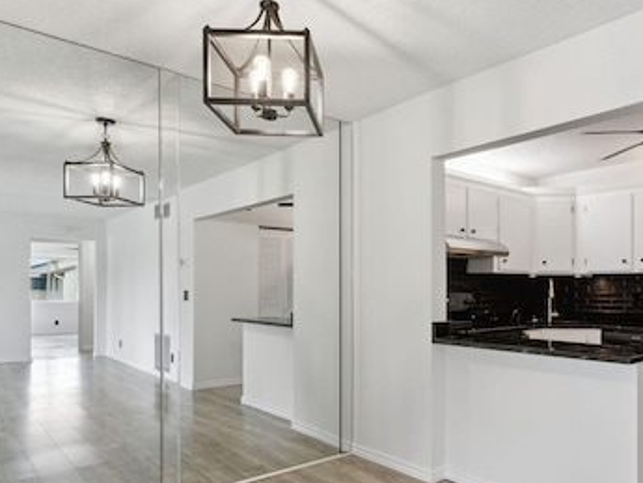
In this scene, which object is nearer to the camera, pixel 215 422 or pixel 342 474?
pixel 342 474

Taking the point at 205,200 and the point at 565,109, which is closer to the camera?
the point at 565,109

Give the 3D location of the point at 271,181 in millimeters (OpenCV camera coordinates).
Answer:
(-391, -503, 4637)

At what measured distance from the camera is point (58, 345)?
315 cm

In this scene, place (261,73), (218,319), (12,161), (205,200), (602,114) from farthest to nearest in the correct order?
(218,319) > (205,200) > (12,161) > (602,114) > (261,73)

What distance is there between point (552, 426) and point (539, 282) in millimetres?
3046

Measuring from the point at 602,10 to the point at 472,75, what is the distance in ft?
3.04

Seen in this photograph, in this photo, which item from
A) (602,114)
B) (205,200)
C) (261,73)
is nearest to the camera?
(261,73)

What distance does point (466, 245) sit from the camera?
3.98 metres

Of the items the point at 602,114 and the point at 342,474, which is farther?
the point at 342,474

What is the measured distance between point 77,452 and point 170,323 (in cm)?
87

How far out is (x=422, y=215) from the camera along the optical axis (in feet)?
11.1

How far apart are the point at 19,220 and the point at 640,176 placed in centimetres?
503

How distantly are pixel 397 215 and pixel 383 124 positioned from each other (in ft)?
2.34

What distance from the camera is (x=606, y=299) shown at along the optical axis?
485cm

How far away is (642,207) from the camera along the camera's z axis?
431 centimetres

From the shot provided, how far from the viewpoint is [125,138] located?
328cm

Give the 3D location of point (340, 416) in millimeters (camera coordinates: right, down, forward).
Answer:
(166, 1400, 3970)

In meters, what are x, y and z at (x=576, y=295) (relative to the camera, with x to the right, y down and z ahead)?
(2.84, 0.60, 5.15)

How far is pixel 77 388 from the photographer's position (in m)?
3.22

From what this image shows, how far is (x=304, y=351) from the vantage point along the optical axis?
171 inches

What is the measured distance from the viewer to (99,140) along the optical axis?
325 cm

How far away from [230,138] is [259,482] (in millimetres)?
2413
